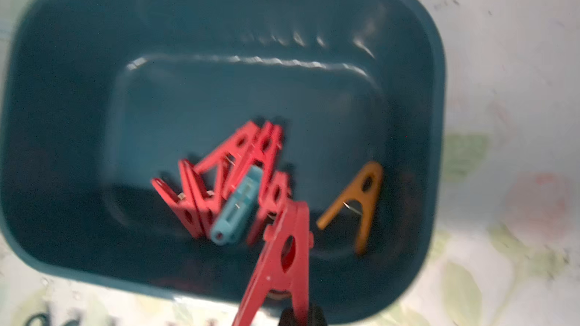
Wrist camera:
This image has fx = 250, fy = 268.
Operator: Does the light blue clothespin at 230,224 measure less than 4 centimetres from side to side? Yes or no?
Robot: yes
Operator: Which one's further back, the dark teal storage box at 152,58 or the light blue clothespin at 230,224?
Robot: the dark teal storage box
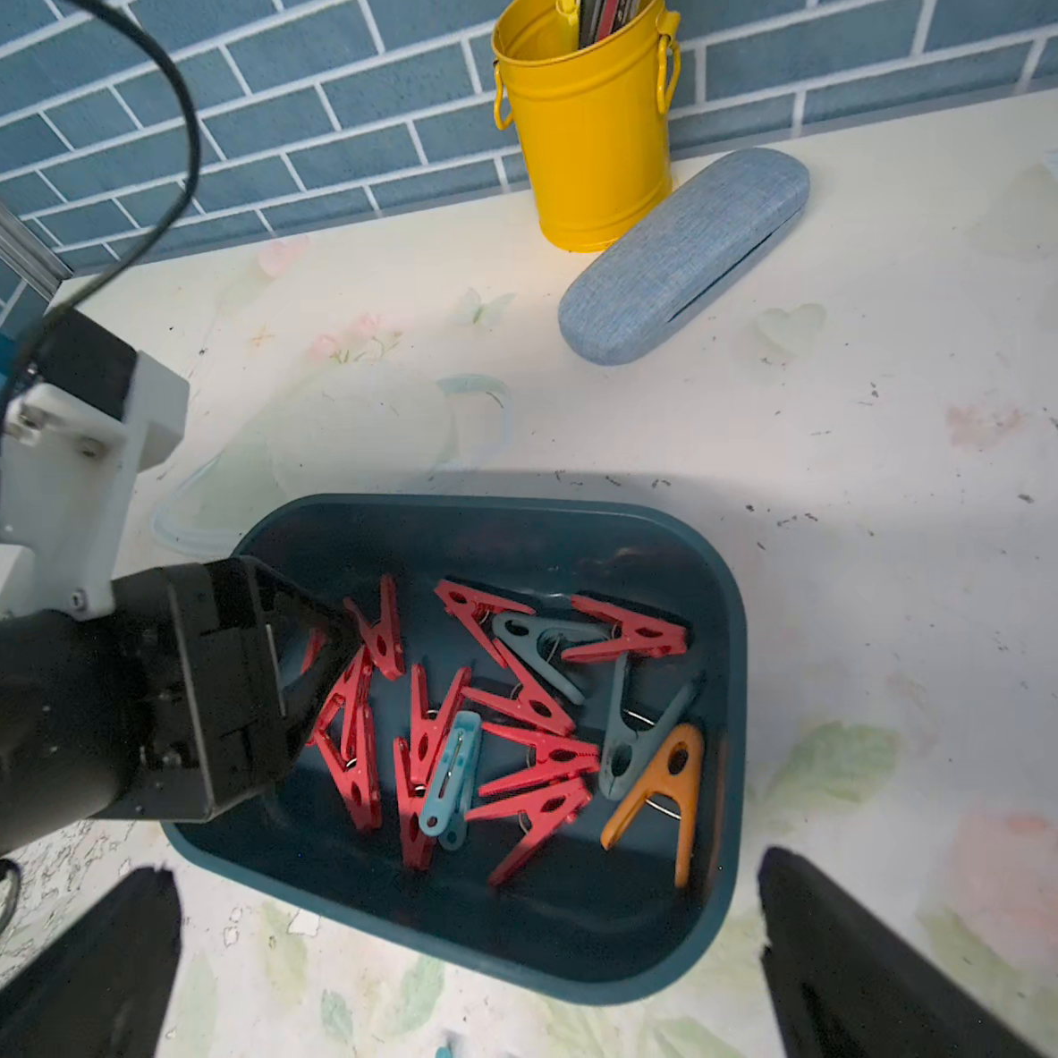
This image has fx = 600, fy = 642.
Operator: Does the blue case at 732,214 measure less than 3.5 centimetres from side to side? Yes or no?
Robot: no
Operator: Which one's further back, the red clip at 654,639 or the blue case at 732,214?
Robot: the blue case
